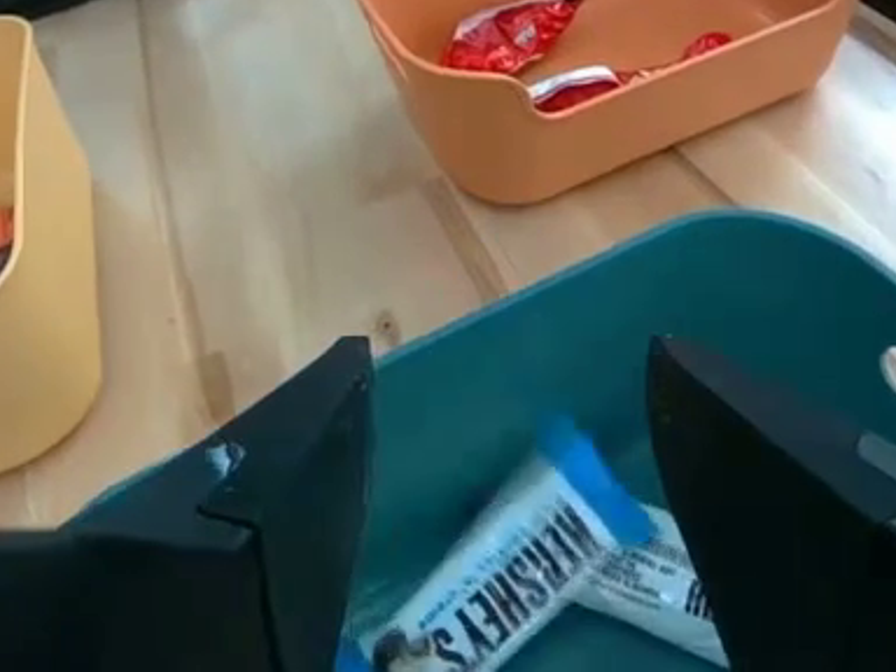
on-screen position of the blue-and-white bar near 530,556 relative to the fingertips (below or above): Below.
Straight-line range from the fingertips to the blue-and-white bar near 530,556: 4.2 in.
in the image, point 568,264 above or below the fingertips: Above.
